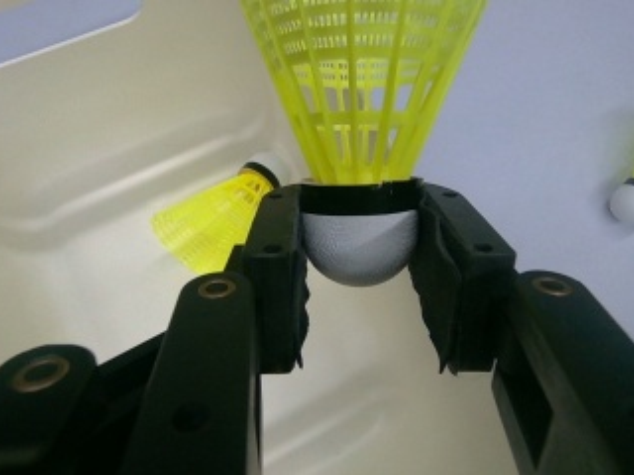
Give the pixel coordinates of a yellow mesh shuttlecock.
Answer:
[359, 90]

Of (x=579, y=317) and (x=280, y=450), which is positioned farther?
(x=280, y=450)

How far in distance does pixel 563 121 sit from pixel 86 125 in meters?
0.312

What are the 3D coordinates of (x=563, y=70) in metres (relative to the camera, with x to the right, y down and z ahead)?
(0.180, -0.122, 0.307)

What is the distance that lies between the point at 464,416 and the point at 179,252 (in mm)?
196

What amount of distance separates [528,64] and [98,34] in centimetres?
27.7

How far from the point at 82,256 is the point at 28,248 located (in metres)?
0.031

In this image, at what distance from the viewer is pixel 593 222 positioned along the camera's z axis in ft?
0.944

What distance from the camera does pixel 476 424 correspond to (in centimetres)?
25.9

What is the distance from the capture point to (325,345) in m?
0.258

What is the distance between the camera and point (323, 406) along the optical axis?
0.827ft

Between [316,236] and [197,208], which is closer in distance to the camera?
[316,236]

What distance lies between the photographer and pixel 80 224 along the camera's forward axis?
0.261 metres

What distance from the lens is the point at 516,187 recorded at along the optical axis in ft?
0.948

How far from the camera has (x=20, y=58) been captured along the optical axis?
193 mm

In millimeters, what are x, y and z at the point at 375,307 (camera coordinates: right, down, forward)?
(37, 44, 266)

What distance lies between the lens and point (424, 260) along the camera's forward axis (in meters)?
0.098

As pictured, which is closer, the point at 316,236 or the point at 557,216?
the point at 316,236
